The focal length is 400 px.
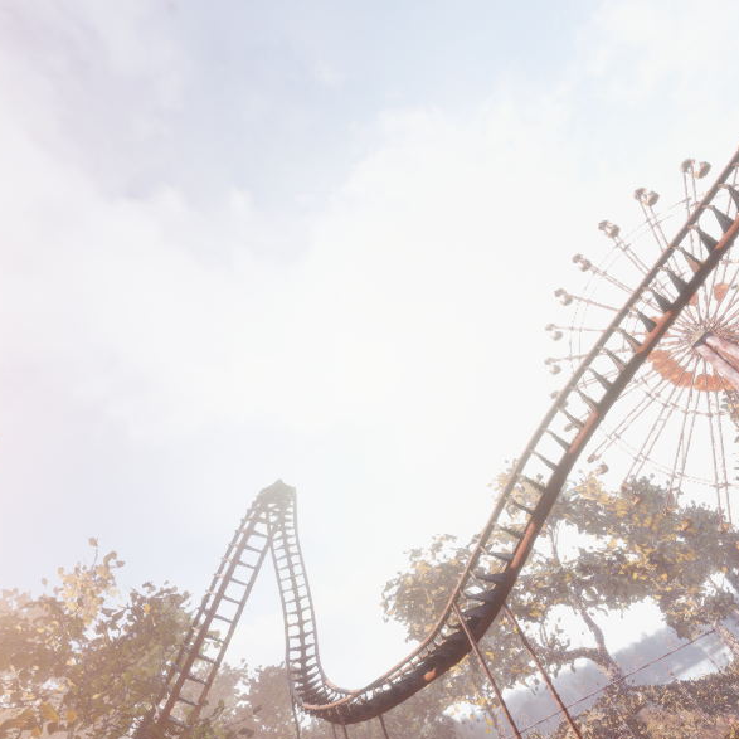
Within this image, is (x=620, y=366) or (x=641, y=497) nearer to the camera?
(x=620, y=366)

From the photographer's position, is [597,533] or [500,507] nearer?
[500,507]

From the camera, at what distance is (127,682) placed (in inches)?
772

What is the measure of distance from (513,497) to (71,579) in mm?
59695

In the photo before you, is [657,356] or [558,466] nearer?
[558,466]

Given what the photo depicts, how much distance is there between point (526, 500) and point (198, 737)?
57.0 metres

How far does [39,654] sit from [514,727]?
2274cm

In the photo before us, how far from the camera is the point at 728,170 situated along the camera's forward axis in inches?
579

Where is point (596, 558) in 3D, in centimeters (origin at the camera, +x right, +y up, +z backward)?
(4072, -3415, -7255)

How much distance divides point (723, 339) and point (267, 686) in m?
81.3

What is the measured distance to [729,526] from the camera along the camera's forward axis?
45084 millimetres

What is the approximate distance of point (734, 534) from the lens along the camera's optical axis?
71.0 metres

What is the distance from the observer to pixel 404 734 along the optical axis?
69.8 m

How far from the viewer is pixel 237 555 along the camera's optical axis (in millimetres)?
22202

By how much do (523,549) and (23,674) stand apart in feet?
77.7

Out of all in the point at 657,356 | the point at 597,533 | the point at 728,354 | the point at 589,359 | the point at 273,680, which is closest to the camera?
the point at 589,359

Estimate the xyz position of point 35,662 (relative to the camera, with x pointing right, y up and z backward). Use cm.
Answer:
(-1648, -1453, -1956)

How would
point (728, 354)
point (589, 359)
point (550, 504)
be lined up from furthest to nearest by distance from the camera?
point (728, 354), point (589, 359), point (550, 504)

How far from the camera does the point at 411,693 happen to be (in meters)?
18.0

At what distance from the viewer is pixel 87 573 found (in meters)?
26.7

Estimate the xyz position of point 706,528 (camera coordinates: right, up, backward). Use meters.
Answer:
(54.57, -25.84, -65.54)

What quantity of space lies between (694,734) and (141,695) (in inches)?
1770

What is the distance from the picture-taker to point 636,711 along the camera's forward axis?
42.5 metres
